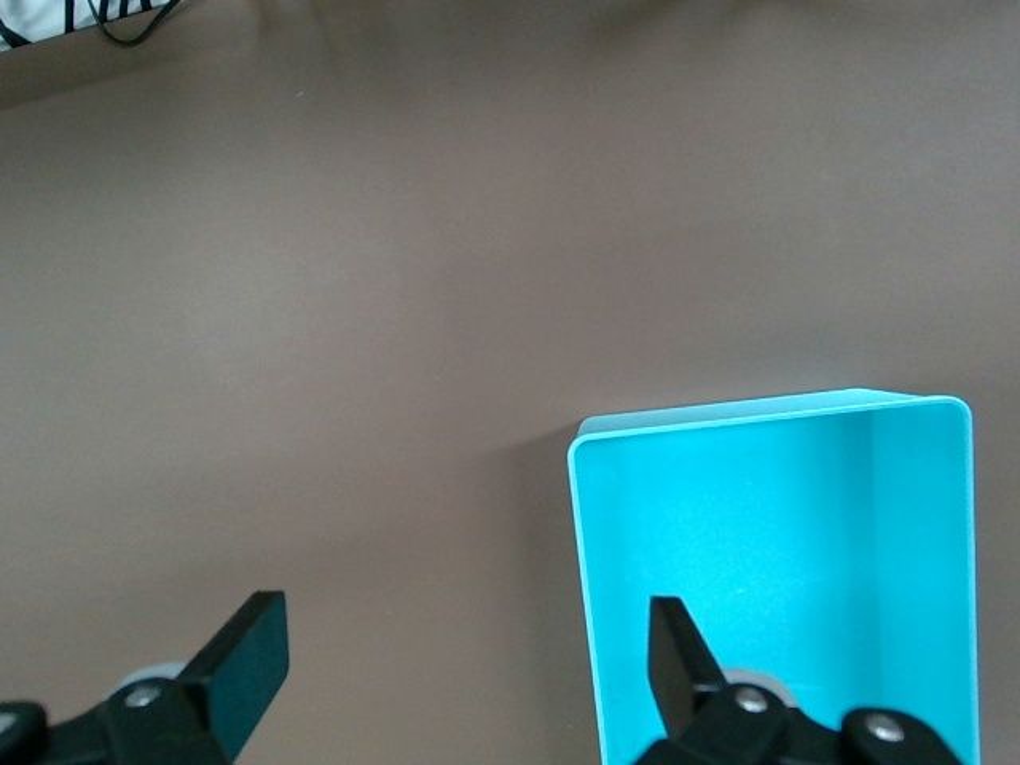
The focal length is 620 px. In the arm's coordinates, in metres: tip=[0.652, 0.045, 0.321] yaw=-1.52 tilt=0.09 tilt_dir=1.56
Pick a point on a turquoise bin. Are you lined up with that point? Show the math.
Turquoise bin: pixel (805, 518)
Where the gripper would land: (533, 416)
Offset right in the image ≈ 0.207 m
Offset up in the image ≈ -0.079 m
Image right, in the arm's axes = (cos(yaw), sin(yaw)) = (cos(-1.52), sin(-1.52)) = (0.051, -0.999)
Image up, in the arm's axes = (-sin(yaw), cos(yaw)) = (0.999, 0.051)
Move = offset right * image right + offset up * image up = 0.207 * (0.051, -0.999) + (-0.079) * (0.999, 0.051) = (-0.068, -0.211) m
Target = tip + move = (0.652, 0.045) + (-0.068, -0.211) = (0.584, -0.166) m
Distance to move = sqrt((-0.068)^2 + (-0.211)^2) = 0.222 m
Lined up (within 0.02 m)? 0.222 >= 0.02, so no
